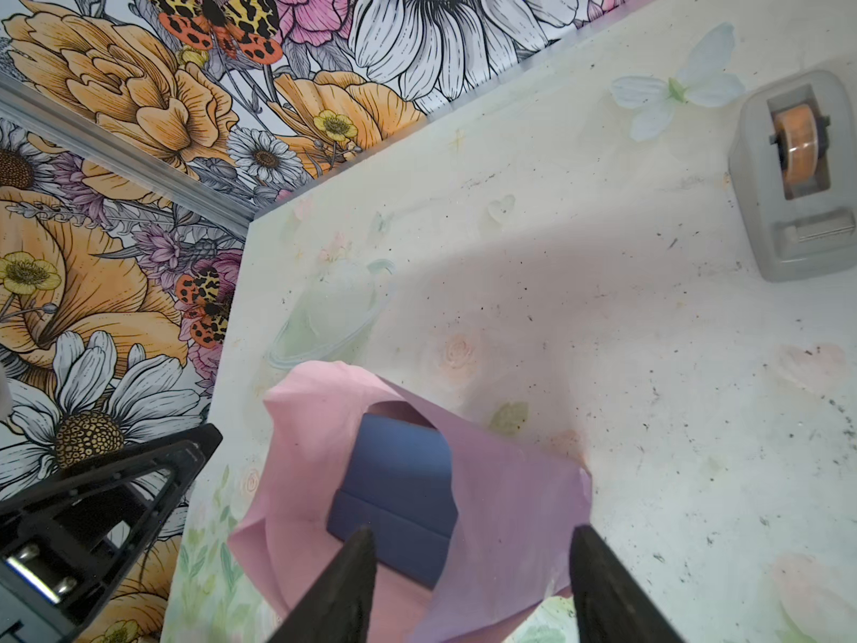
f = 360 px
The gripper is lined up with the tape roll @ (795, 121) once it moves 20 cm to the right and 10 cm up.
The tape roll @ (795, 121) lies ahead of the gripper tips, along the gripper axis, by 19 cm.
